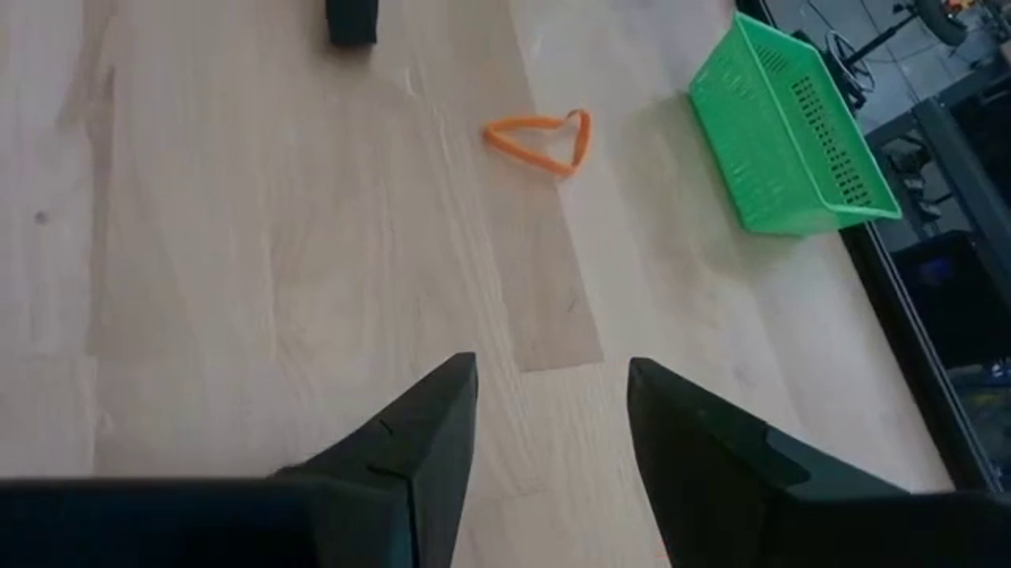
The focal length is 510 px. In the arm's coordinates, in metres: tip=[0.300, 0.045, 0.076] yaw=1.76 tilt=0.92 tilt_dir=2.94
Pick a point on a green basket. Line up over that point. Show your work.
Green basket: pixel (806, 182)
Going straight down, the gripper lands at: (423, 442)
Gap right in the image: about 0.210 m
Gap up in the image: about 0.160 m
Image right, in the arm's axes = (cos(yaw), sin(yaw)) = (cos(1.76), sin(1.76)) = (-0.188, 0.982)
Image up, in the arm's axes = (-sin(yaw), cos(yaw)) = (-0.982, -0.188)
Move = gap right * image right + gap up * image up = 0.210 * (-0.188, 0.982) + 0.160 * (-0.982, -0.188) = (-0.197, 0.176) m
New position = tip + move = (0.300, 0.045) + (-0.197, 0.176) = (0.103, 0.221) m
Distance to move = sqrt((-0.197)^2 + 0.176^2) = 0.264 m
Lined up already (within 0.02 m)? 0.264 >= 0.02, so no
